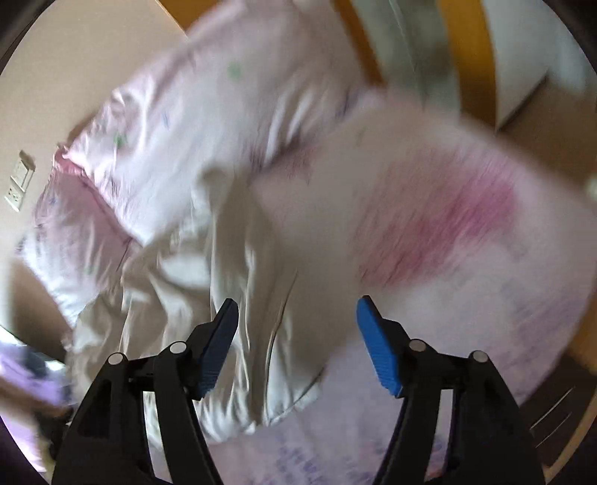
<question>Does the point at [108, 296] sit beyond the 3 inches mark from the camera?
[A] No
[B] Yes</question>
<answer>[B]</answer>
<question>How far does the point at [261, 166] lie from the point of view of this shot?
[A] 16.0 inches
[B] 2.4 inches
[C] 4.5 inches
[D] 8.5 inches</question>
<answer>[A]</answer>
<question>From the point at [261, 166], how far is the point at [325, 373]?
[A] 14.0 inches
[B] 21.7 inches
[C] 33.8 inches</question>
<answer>[A]</answer>
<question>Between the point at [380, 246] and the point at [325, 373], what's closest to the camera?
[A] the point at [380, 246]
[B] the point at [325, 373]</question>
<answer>[B]</answer>
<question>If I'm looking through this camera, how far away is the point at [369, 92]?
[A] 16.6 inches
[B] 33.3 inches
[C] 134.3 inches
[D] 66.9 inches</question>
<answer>[A]</answer>
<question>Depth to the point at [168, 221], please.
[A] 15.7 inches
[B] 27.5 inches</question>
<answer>[A]</answer>
